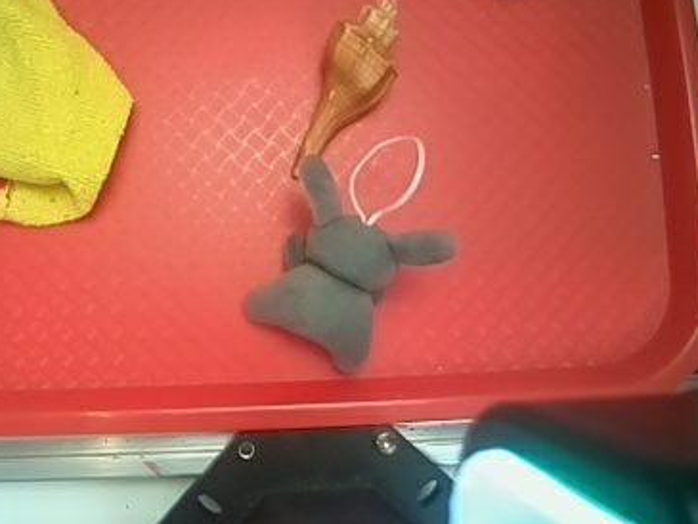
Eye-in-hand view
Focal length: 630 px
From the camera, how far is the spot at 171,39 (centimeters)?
about 28 centimeters
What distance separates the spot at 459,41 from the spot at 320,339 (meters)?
about 0.16 meters
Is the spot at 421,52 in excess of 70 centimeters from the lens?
no
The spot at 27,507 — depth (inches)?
about 10 inches
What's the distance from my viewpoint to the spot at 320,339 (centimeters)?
about 26 centimeters
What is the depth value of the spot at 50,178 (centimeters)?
about 25 centimeters
